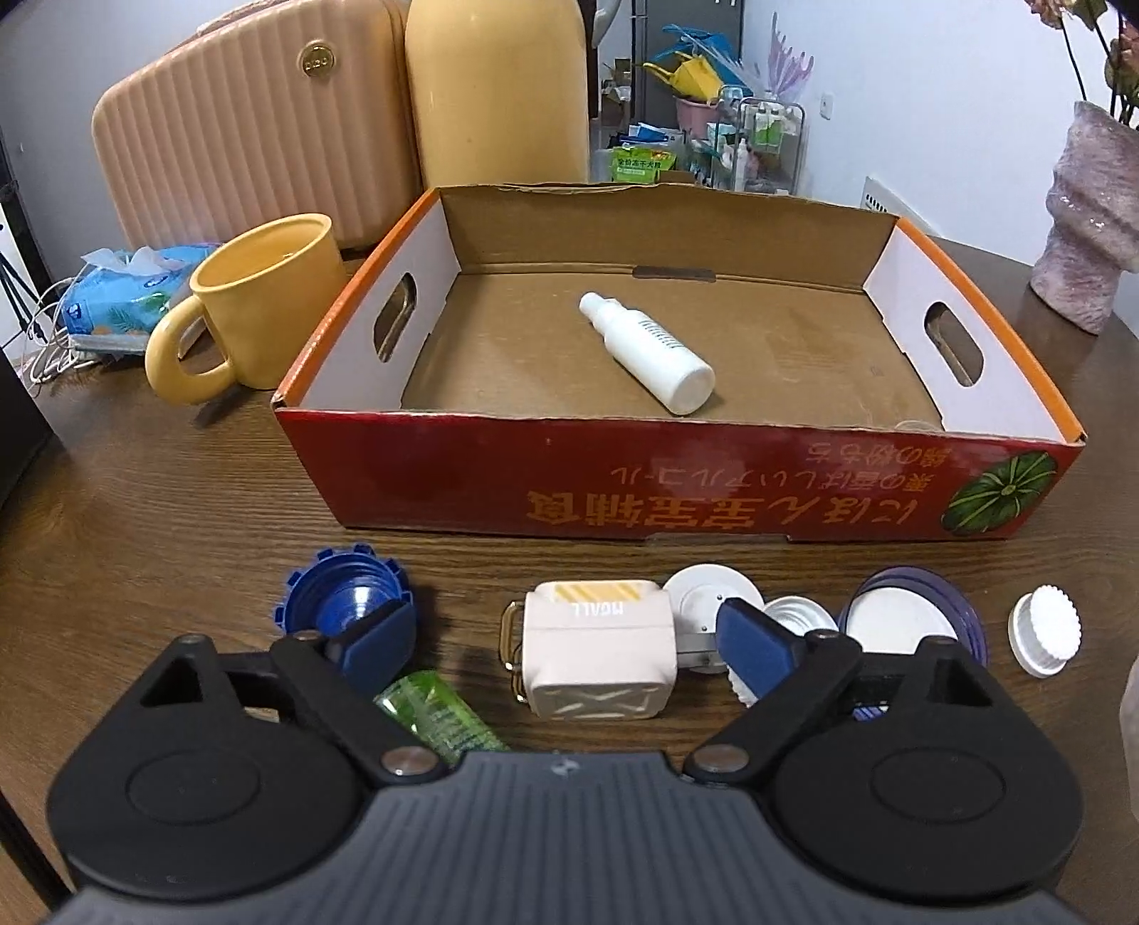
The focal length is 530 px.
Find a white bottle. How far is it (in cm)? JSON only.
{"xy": [648, 351], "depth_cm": 25.0}
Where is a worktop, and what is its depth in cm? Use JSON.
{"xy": [142, 555], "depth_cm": 20.9}
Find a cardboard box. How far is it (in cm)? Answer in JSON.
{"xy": [677, 484], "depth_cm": 17.7}
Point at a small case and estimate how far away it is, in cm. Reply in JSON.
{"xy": [598, 650], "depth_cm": 14.1}
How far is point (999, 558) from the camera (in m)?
0.192
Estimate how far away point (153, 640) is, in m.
0.179
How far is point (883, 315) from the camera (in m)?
0.314
